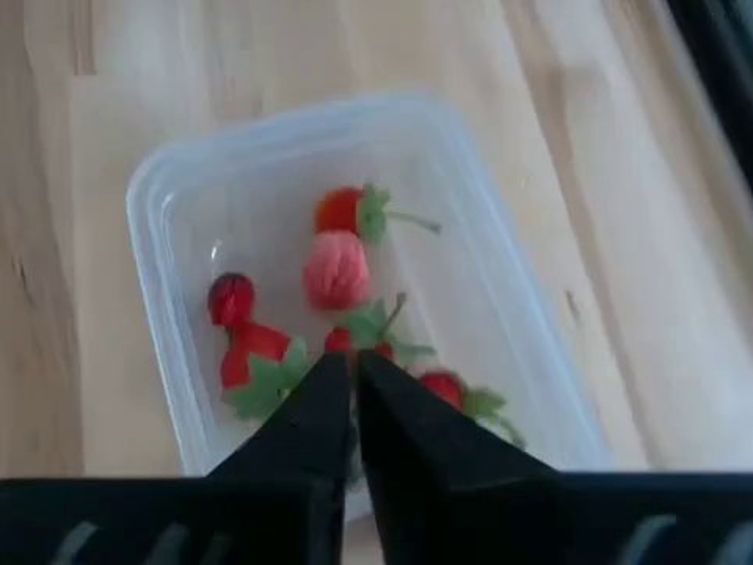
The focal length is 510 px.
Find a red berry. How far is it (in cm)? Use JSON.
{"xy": [231, 291], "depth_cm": 19.8}
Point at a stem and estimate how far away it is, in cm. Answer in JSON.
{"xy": [433, 226], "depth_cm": 21.0}
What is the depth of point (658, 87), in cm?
26.5
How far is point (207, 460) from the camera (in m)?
0.188
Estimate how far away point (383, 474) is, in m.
0.081
